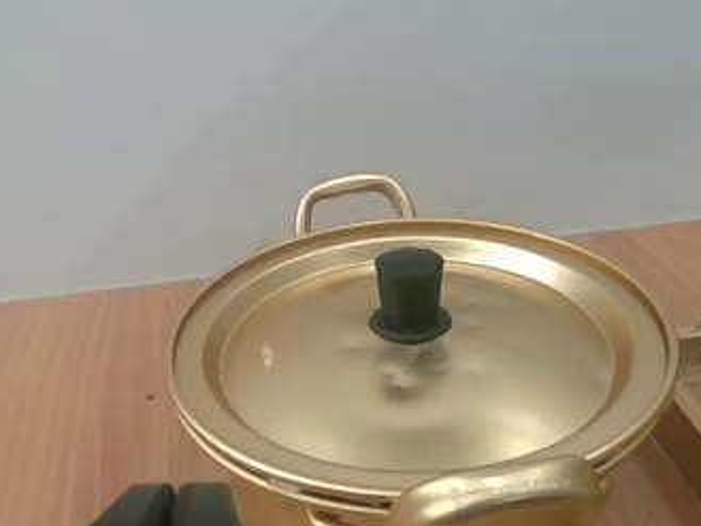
The spot at x=414, y=256 is at a depth of 0.284m.
The spot at x=344, y=329 is at a depth of 0.292m.
The spot at x=22, y=26 is at a depth of 0.413m.
The spot at x=297, y=9 is at a depth of 0.432m.
